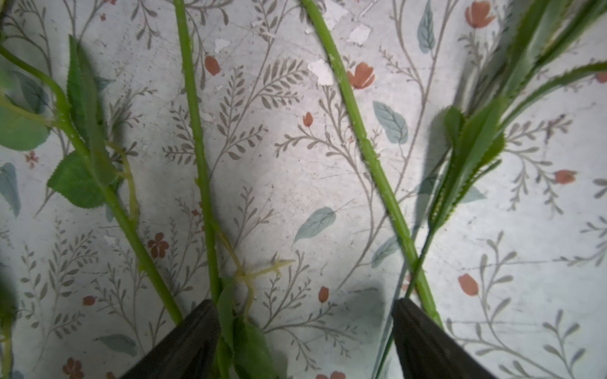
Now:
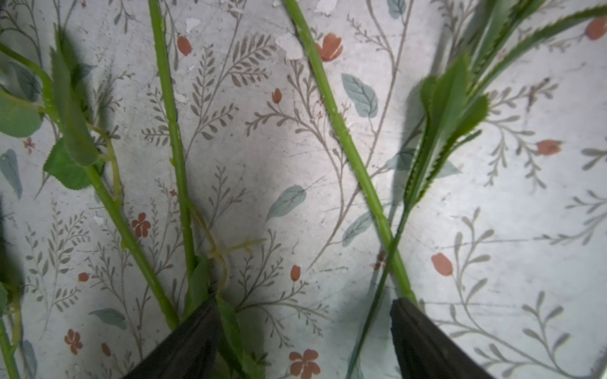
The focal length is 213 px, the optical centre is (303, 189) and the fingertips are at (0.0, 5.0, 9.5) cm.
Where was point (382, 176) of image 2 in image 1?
[412, 200]
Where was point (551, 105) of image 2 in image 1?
[567, 139]
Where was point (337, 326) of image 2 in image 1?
[366, 347]
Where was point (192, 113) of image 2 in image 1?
[219, 133]
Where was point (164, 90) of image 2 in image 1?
[190, 107]
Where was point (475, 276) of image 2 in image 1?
[499, 295]
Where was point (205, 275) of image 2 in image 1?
[230, 298]
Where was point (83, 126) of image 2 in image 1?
[101, 141]
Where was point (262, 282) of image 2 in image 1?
[289, 304]
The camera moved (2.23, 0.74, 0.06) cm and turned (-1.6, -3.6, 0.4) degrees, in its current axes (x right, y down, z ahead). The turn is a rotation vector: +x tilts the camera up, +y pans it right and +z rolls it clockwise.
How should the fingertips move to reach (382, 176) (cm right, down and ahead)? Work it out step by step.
Match in image 1: (412, 200)
Lens distortion: small
Corrected for the turn = (412, 200) rotated by (1.6, 3.6, -0.4) degrees = (429, 193)
Parallax in x = 429 − 382 = 47 px
Pixels from centre = 429 − 303 = 126 px
Depth = (focal length × move right − pixels from centre × move ahead) / parallax = (213 × 2.23 − 126 × 0.06) / 47 = (474.99 − 7.56) / 47 = 467.43 / 47 = 9.9 cm
Right of the camera = (x − centre x) × depth / focal length = (382 − 303) × 9.9 / 213 = 3.7 cm
Down from the camera = (y − centre y) × depth / focal length = (176 − 189) × 9.9 / 213 = -0.6 cm
Offset = (right, down, depth) − fingertips = (3.7, -0.6, 9.9) − (0.0, 5.0, 9.5) = (3.7, -5.6, 0.4) cm
Would the fingertips close on that exact spot? no
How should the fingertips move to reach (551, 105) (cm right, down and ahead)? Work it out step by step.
Match in image 1: (567, 139)
Lens distortion: small
Corrected for the turn = (567, 139) rotated by (1.6, 3.6, -0.4) degrees = (606, 126)
Parallax in x = 606 − 551 = 55 px
Pixels from centre = 606 − 303 = 303 px
Depth = (focal length × move right − pixels from centre × move ahead) / parallax = (213 × 2.23 − 303 × 0.06) / 55 = (474.99 − 18.18) / 55 = 456.81 / 55 = 8.3 cm
Right of the camera ≈ 9.7 cm
Down from the camera ≈ -3.1 cm
Offset = (right, down, depth) − fingertips = (9.7, -3.1, 8.3) − (0.0, 5.0, 9.5) = (9.7, -8.1, -1.2) cm
Would the fingertips close on that exact spot? no
